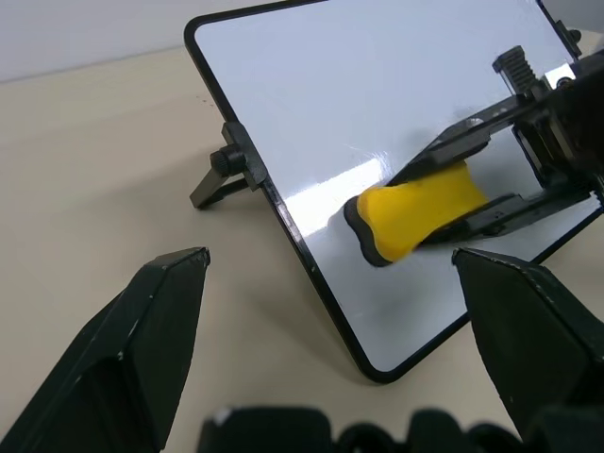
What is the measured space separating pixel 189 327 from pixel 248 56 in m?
0.15

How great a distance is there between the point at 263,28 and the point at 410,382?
0.646ft

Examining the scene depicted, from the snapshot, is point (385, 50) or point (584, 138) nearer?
point (584, 138)

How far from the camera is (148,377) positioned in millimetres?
64

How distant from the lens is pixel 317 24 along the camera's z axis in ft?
0.68

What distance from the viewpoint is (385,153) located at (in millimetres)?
199

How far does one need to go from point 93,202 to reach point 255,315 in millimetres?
159

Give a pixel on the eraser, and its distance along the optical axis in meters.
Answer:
(414, 212), 0.168 meters

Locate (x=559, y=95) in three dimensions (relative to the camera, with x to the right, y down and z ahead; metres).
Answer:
(0.106, -0.055, 0.152)

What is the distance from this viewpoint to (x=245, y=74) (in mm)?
186

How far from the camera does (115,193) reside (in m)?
0.28

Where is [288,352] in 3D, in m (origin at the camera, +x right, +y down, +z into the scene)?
(-0.007, 0.065, 0.193)

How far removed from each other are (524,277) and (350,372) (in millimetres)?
130

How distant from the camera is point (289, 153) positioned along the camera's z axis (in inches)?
7.15

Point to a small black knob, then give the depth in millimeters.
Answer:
(226, 159), 168 millimeters

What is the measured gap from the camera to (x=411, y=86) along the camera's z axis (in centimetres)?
21.7

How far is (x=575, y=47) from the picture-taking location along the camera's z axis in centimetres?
28.3
